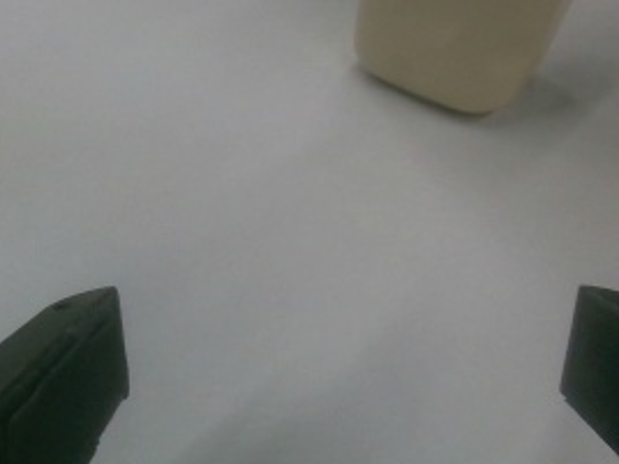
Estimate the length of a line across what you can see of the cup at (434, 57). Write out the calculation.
True size ~ 7.8 cm
Opposite edges: (359, 57), (541, 57)
Size in the image = 541 - 359 = 182 px
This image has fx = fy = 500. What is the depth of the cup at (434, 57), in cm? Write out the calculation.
Distance from the camera = focal length * true size / size in the image = 500 * 7.8 / 182 = 21.4 cm
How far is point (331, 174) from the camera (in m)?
0.20
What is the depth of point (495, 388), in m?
0.15
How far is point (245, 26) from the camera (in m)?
0.27
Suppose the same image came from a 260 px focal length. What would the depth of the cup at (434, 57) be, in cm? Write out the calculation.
Distance from the camera = focal length * true size / size in the image = 260 * 7.8 / 182 = 11.1 cm
